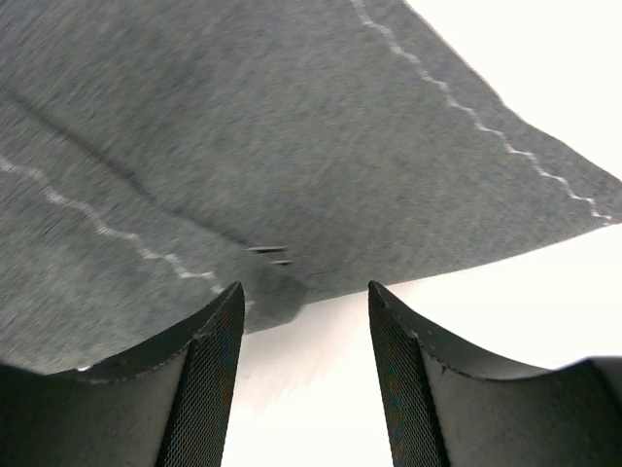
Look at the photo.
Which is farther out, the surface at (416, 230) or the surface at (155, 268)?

surface at (416, 230)

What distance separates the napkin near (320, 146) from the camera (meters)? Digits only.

0.199

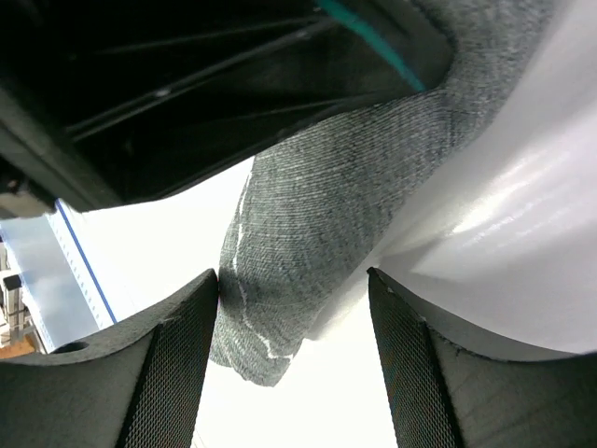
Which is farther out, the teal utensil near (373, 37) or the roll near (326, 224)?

roll

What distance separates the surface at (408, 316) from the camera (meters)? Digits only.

0.098

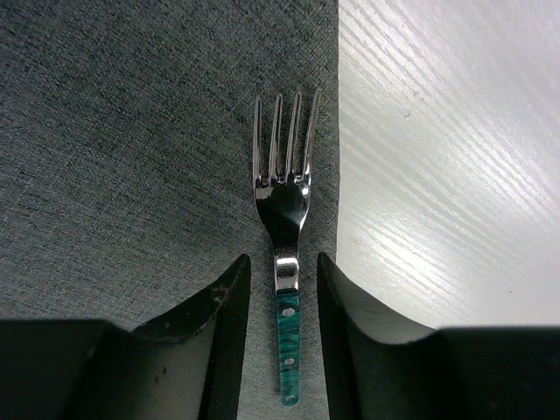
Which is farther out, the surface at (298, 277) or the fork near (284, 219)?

surface at (298, 277)

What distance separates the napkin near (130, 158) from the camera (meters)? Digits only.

0.125

